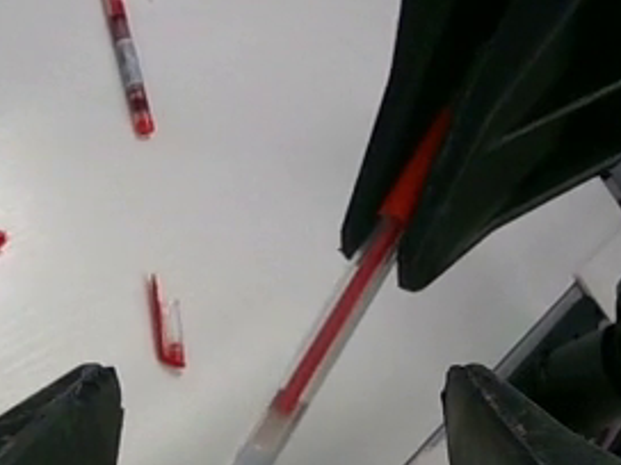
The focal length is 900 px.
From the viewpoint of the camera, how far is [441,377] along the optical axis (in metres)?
0.561

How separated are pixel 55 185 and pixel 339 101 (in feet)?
0.758

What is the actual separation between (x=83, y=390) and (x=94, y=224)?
342 mm

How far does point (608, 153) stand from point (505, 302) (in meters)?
0.414

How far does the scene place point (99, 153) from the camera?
1.580ft

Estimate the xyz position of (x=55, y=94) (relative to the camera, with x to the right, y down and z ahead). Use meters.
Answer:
(-0.136, -0.073, 0.481)

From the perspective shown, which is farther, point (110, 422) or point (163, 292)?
point (163, 292)

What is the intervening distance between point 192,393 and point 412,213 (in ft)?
0.897

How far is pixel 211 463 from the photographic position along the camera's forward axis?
438mm

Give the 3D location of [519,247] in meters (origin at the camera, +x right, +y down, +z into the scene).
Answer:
(0.157, 0.012, 0.672)

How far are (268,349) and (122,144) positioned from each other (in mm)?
138

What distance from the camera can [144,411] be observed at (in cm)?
43.0

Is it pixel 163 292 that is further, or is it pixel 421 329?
pixel 421 329

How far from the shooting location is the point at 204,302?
47.8 centimetres

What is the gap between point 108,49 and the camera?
51.6cm

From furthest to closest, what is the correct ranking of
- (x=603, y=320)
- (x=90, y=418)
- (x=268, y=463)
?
(x=603, y=320) → (x=268, y=463) → (x=90, y=418)

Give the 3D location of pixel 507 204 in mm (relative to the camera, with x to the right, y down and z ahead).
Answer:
(48, -7, 220)

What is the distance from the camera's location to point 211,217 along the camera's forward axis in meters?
0.508

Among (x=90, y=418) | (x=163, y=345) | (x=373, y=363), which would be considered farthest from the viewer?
(x=373, y=363)

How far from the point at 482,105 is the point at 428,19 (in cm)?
2.6

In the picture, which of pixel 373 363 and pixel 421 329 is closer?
pixel 373 363

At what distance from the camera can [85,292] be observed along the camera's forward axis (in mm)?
439

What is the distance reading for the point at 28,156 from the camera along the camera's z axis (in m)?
0.455
